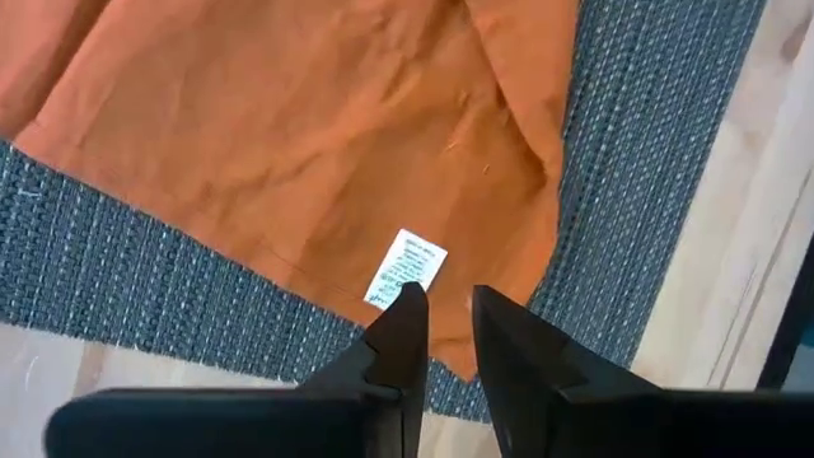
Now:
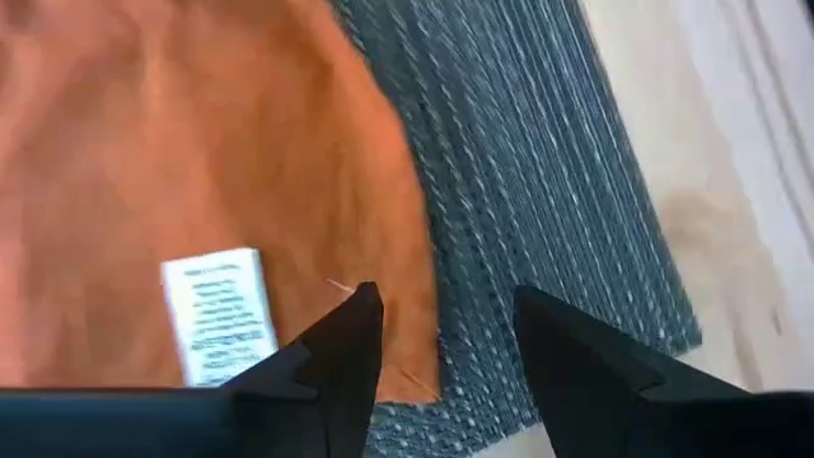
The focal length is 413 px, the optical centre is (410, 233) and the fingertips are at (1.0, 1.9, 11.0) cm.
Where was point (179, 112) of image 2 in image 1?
[462, 161]
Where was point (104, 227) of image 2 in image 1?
[390, 192]
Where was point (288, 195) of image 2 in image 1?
[480, 241]
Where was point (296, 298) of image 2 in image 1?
[444, 287]
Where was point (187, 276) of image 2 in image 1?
[406, 242]
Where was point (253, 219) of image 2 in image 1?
[456, 241]
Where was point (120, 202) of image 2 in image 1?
[405, 186]
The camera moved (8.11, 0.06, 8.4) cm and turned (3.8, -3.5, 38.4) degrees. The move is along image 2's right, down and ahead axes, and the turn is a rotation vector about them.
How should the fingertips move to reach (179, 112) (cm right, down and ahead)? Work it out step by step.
Same point in image 1: (462, 161)
Lens distortion: small
Without the rotation = (462, 161) rotated by (-3.8, 3.5, -38.4) degrees = (438, 162)
Parallax in x = 438 − 179 = 259 px
Pixels from centre = 438 − 410 = 28 px
Depth = (focal length × move right − pixels from centre × move ahead) ÷ parallax = (413 × 8.11 − 28 × 8.4) ÷ 259 = (3349.43 − 235.2) ÷ 259 = 3114.23 ÷ 259 = 12.0 cm
Right of the camera = (x − centre x) × depth ÷ focal length = (179 − 410) × 12.0 ÷ 413 = -6.7 cm
Down from the camera = (y − centre y) × depth ÷ focal length = (112 − 233) × 12.0 ÷ 413 = -3.5 cm
From the fingertips = (right, down, depth) − fingertips = (-6.7, -3.5, 12.0) − (1.0, 1.9, 11.0) = (-7.7, -5.4, 1.0) cm
Between the fingers? no
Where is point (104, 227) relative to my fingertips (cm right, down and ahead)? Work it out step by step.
Same point in image 1: (390, 192)
Lens distortion: small
Without the rotation = (390, 192) rotated by (-3.8, 3.5, -38.4) degrees = (401, 231)
Parallax in x = 401 − 104 = 297 px
Pixels from centre = 401 − 410 = -9 px
Depth = (focal length × move right − pixels from centre × move ahead) ÷ parallax = (413 × 8.11 − (-9) × 8.4) ÷ 297 = (3349.43 − (-75.6)) ÷ 297 = 3425.03 ÷ 297 = 11.5 cm
Right of the camera = (x − centre x) × depth ÷ focal length = (104 − 410) × 11.5 ÷ 413 = -8.5 cm
Down from the camera = (y − centre y) × depth ÷ focal length = (227 − 233) × 11.5 ÷ 413 = -0.2 cm
From the fingertips = (right, down, depth) − fingertips = (-8.5, -0.2, 11.5) − (1.0, 1.9, 11.0) = (-9.5, -2.1, 0.5) cm
Between the fingers? no
